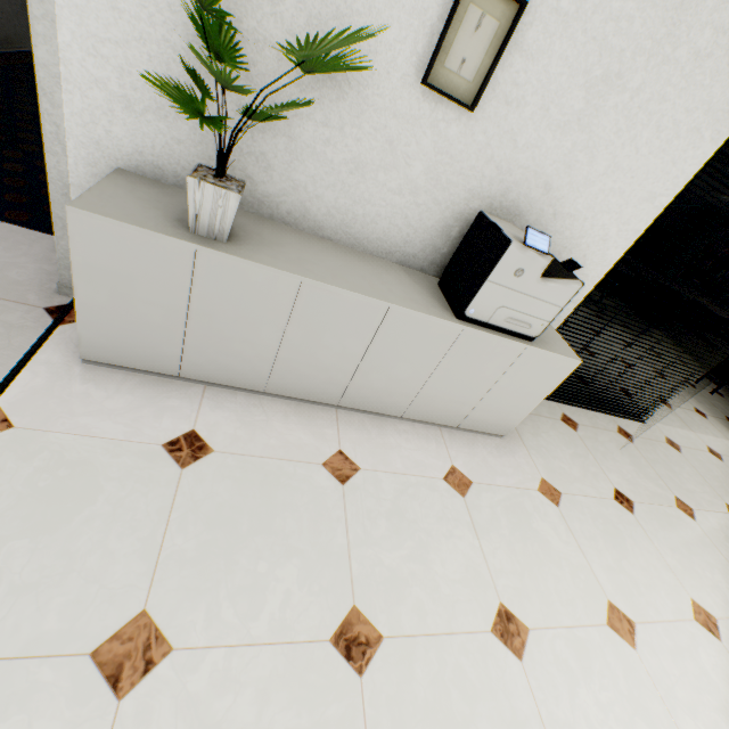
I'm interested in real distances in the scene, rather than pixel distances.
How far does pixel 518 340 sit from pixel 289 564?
1.61 m

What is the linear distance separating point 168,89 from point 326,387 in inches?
56.2

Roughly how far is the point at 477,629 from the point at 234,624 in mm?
1033

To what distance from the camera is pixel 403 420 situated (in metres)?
2.40

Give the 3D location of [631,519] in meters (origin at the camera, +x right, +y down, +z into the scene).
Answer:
(1.90, 1.10, 2.59)

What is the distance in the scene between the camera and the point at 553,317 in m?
1.98

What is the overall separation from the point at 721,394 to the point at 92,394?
8.29 metres

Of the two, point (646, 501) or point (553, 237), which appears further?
point (646, 501)

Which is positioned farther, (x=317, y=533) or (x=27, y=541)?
(x=317, y=533)

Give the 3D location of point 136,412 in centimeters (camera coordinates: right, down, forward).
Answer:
(-106, 23, 170)

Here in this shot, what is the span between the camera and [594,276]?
2422mm

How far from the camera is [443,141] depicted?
177 cm

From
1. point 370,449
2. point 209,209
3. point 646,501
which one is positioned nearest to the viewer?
point 209,209

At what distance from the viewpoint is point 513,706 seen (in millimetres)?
1425

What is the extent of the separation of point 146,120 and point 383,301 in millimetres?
1286

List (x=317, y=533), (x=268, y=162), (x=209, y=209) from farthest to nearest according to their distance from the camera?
(x=268, y=162)
(x=317, y=533)
(x=209, y=209)

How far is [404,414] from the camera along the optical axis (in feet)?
7.62

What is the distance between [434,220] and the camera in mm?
2029

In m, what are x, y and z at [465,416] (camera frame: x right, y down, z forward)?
(0.67, 0.34, 2.42)

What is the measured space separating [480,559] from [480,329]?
1.18 m

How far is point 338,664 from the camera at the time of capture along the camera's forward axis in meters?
1.30

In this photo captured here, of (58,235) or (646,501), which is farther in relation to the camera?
(646,501)

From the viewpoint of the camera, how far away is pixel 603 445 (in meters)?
3.20
